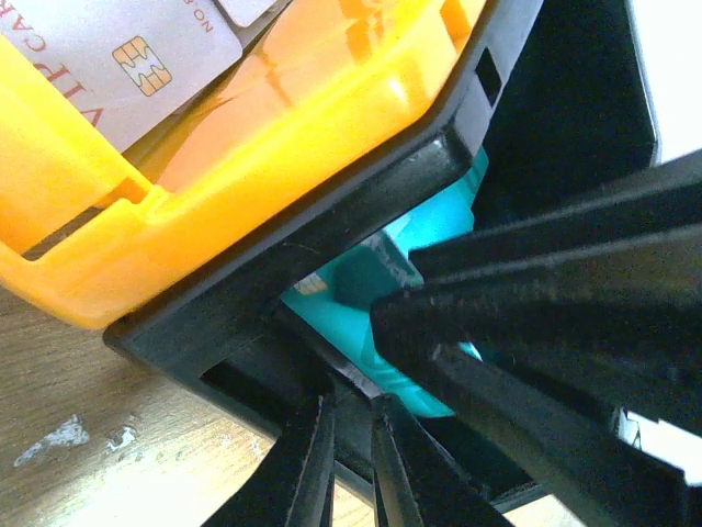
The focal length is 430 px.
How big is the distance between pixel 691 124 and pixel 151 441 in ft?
1.536

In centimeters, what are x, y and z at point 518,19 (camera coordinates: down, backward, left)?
(-4.2, -7.3, -2.9)

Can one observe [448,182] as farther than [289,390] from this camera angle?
No

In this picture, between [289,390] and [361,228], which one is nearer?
[361,228]

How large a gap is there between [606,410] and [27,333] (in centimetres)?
14.8

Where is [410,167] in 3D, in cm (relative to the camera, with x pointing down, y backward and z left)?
(-1.3, -5.7, -0.8)

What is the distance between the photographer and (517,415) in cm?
7.5

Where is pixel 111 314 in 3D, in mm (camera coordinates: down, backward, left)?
(7, -69, 38)

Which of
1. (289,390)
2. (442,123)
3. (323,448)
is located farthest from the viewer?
(289,390)

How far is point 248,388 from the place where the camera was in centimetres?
9.3

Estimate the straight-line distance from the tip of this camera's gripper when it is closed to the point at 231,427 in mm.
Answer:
43

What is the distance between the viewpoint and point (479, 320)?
0.225ft

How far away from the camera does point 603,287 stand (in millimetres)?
53

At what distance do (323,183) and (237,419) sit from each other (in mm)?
59

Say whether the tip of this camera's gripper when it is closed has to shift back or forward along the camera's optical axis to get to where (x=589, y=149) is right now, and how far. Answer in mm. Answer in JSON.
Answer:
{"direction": "forward", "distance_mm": 82}

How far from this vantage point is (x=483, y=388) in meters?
0.079

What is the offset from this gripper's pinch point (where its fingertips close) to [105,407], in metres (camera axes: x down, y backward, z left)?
(-0.002, -0.002, 0.056)

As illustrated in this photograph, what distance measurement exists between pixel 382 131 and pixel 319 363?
0.064 metres

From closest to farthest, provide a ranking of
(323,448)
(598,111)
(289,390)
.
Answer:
(323,448), (289,390), (598,111)

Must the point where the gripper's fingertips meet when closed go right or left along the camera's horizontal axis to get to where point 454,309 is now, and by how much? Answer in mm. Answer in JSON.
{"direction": "right", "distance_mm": 17}

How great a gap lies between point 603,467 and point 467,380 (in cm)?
2.5

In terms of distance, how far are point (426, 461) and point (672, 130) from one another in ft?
1.468

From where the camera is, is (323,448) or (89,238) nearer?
(89,238)

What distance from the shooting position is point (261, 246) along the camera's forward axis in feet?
0.203

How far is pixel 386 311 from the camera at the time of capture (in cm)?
8.3

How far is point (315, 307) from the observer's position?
110mm

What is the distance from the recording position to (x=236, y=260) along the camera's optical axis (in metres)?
0.063
